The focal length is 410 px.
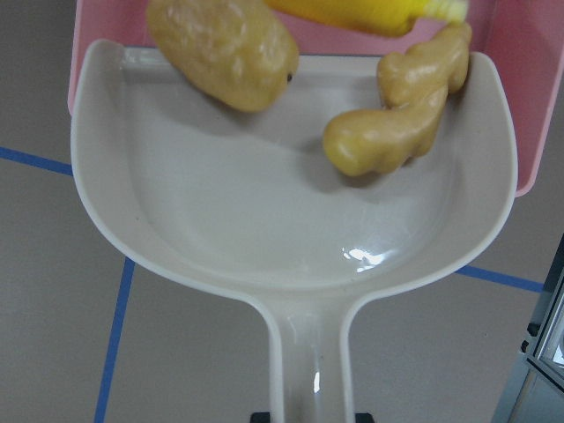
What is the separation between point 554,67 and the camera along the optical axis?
0.821 ft

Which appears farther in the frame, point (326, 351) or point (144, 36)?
point (144, 36)

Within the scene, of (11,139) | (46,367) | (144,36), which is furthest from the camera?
(46,367)

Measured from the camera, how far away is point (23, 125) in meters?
0.368

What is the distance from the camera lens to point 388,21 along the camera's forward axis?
0.697ft

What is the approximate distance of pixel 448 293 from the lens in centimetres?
39.3

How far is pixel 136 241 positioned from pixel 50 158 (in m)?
0.249

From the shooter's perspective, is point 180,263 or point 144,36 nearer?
point 180,263

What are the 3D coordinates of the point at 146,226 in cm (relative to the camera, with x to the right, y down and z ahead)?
(-6.9, 0.6, 20.8)

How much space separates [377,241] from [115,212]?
0.133m

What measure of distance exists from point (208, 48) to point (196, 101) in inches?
1.42

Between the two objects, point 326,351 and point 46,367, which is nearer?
point 326,351

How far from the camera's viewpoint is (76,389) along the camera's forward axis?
16.26 inches

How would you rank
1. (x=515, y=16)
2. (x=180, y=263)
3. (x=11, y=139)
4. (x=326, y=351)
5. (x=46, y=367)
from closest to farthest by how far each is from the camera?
(x=326, y=351), (x=180, y=263), (x=515, y=16), (x=11, y=139), (x=46, y=367)

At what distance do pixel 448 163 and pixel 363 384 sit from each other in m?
0.269

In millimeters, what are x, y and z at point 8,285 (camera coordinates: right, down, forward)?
(-265, 70, 394)

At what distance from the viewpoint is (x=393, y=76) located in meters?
0.212

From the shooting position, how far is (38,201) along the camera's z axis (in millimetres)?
380

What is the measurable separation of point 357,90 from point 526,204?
0.765ft

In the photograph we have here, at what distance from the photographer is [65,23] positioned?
1.158ft

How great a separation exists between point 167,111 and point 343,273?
13.4 cm

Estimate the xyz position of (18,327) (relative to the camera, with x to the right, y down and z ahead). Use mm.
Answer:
(-260, 112, 402)

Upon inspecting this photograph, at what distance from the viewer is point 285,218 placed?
22.5 cm
